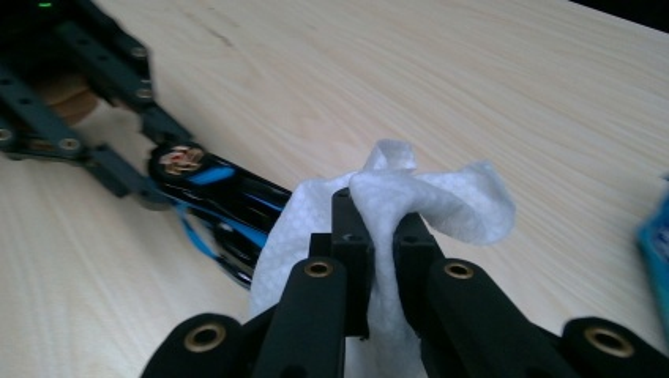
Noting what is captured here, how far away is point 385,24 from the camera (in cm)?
35.4

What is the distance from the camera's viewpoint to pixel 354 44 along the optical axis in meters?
0.330

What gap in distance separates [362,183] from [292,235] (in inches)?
0.92

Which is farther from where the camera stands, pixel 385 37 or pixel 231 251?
pixel 385 37

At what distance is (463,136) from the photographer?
0.251 meters

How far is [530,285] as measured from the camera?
0.181 meters

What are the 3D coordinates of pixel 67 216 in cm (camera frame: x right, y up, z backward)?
(-16.4, -1.7, -20.9)

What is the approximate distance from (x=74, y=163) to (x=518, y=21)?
0.405 metres

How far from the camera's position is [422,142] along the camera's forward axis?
24.7 centimetres

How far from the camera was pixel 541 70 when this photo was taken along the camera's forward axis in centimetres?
30.3

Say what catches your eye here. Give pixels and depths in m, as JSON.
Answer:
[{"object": "white wet wipe", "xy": [426, 202], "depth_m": 0.095}, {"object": "car", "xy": [216, 196], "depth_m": 0.141}]

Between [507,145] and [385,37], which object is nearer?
[507,145]

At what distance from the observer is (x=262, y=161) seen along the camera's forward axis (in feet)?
0.776

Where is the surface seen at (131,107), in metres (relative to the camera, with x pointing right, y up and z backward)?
(-0.102, 0.041, -0.172)

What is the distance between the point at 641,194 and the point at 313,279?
9.91 inches

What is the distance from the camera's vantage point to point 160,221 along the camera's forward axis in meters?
0.206

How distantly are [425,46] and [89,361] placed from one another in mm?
341

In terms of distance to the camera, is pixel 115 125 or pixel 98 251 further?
pixel 115 125
